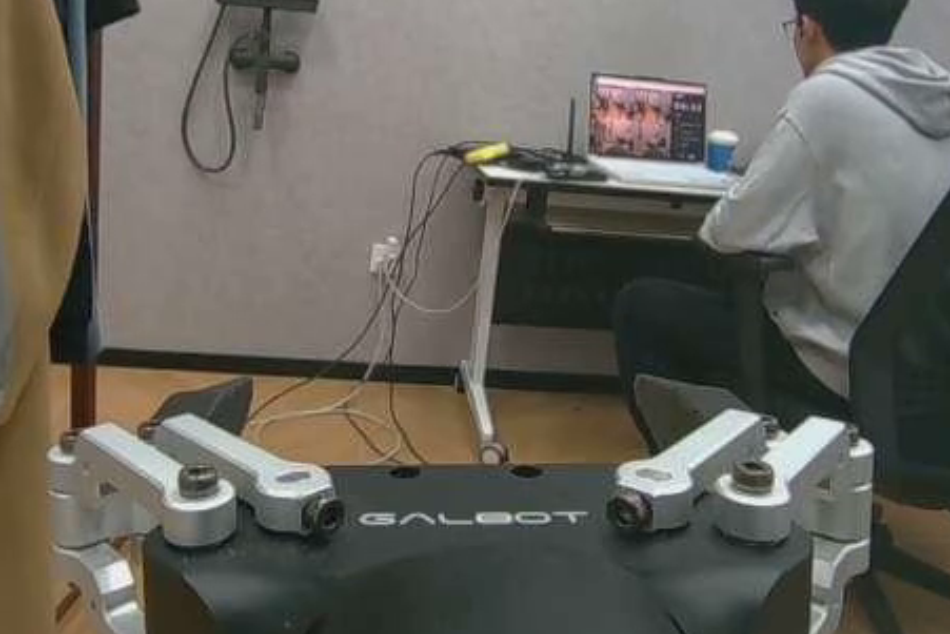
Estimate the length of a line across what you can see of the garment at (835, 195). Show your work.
Real size ≈ 52.4 cm
Opposite edges: (772, 314), (912, 52)
Size in pixels = √((912 − 772)² + (314 − 52)²) = 297 px
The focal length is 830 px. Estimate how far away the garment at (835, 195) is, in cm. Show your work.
Depth = focal length × real size ÷ size in pixels = 830 × 52.4 ÷ 297 = 146.4 cm
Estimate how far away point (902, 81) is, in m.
1.412
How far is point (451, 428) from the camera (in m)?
2.252
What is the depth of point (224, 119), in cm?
234.6
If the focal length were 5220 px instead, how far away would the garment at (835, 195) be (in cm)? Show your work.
Depth = focal length × real size ÷ size in pixels = 5220 × 52.4 ÷ 297 = 921.0 cm
